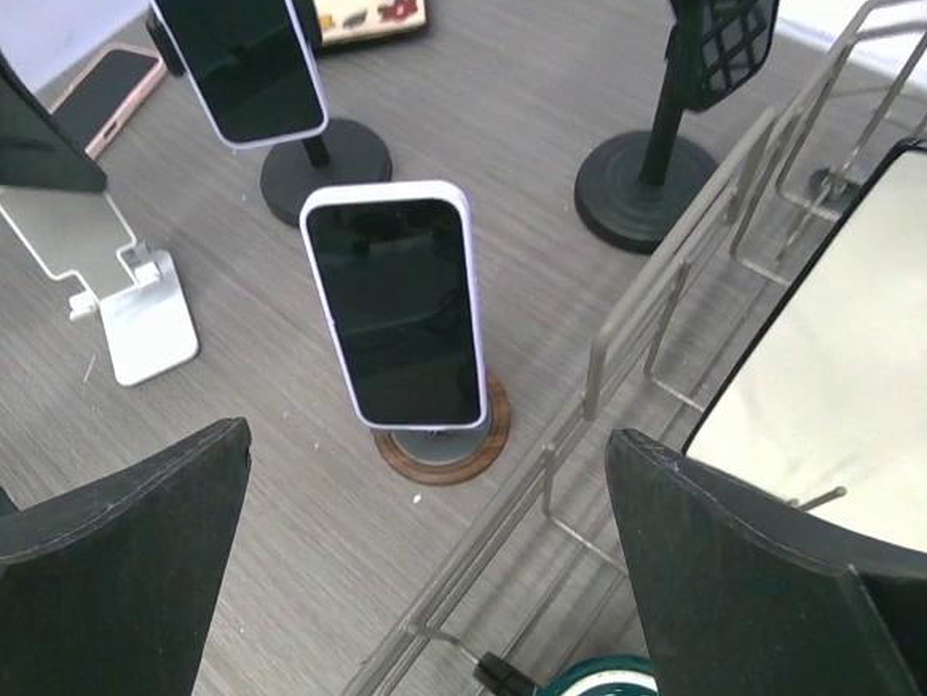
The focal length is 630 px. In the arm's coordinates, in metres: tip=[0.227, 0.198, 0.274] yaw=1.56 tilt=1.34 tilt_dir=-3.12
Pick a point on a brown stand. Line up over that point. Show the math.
Brown stand: at (445, 468)
Spot straight below the gripper: (463, 530)
Offset right in the image ≈ -0.024 m
Offset up in the image ≈ 0.070 m
Image right, in the arm's axes = (cos(yaw), sin(yaw)) = (cos(1.56), sin(1.56)) = (0.011, 1.000)
Image up, in the arm's axes = (-sin(yaw), cos(yaw)) = (-1.000, 0.011)
Move = offset right × image right + offset up × image up = -0.024 × (0.011, 1.000) + 0.070 × (-1.000, 0.011) = (-0.070, -0.023) m
Goal = tip + move = (0.227, 0.198) + (-0.070, -0.023) = (0.157, 0.175) m
Length of the move = √((-0.070)² + (-0.023)²) = 0.074 m
Lined up already (within 0.02 m)? 0.074 ≥ 0.02, so no
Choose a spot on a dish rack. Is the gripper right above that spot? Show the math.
Dish rack: at (535, 567)
Spot straight below the gripper: (463, 530)
Offset right in the image ≈ 0.030 m
Offset up in the image ≈ 0.009 m (measured in the arm's xy plane; from this camera angle, the point appears below the landing spot)
Image right, in the arm's axes = (cos(yaw), sin(yaw)) = (cos(1.56), sin(1.56)) = (0.011, 1.000)
Image up, in the arm's axes = (-sin(yaw), cos(yaw)) = (-1.000, 0.011)
Move = offset right × image right + offset up × image up = 0.030 × (0.011, 1.000) + 0.009 × (-1.000, 0.011) = (-0.009, 0.030) m
Goal = tip + move = (0.227, 0.198) + (-0.009, 0.030) = (0.218, 0.228) m
Length of the move = √((-0.009)² + 0.030²) = 0.031 m
Lined up (within 0.02 m)? 0.031 ≥ 0.02, so no
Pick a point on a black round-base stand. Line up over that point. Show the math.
Black round-base stand: at (350, 155)
Spot straight below the gripper: (463, 530)
Offset right in the image ≈ -0.103 m
Offset up in the image ≈ 0.334 m
Image right, in the arm's axes = (cos(yaw), sin(yaw)) = (cos(1.56), sin(1.56)) = (0.011, 1.000)
Image up, in the arm's axes = (-sin(yaw), cos(yaw)) = (-1.000, 0.011)
Move = offset right × image right + offset up × image up = -0.103 × (0.011, 1.000) + 0.334 × (-1.000, 0.011) = (-0.335, -0.099) m
Goal = tip + move = (0.227, 0.198) + (-0.335, -0.099) = (-0.108, 0.099) m
Length of the move = √((-0.335)² + (-0.099)²) = 0.349 m
Lined up already (within 0.02 m)? 0.349 ≥ 0.02, so no
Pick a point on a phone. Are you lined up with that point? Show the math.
Phone: at (390, 245)
Spot straight below the gripper: (463, 530)
Offset right in the image ≈ -0.029 m
Offset up in the image ≈ 0.119 m
Image right, in the arm's axes = (cos(yaw), sin(yaw)) = (cos(1.56), sin(1.56)) = (0.011, 1.000)
Image up, in the arm's axes = (-sin(yaw), cos(yaw)) = (-1.000, 0.011)
Move = offset right × image right + offset up × image up = -0.029 × (0.011, 1.000) + 0.119 × (-1.000, 0.011) = (-0.119, -0.028) m
Goal = tip + move = (0.227, 0.198) + (-0.119, -0.028) = (0.108, 0.170) m
Length of the move = √((-0.119)² + (-0.028)²) = 0.122 m
Lined up (within 0.02 m)? 0.122 ≥ 0.02, so no
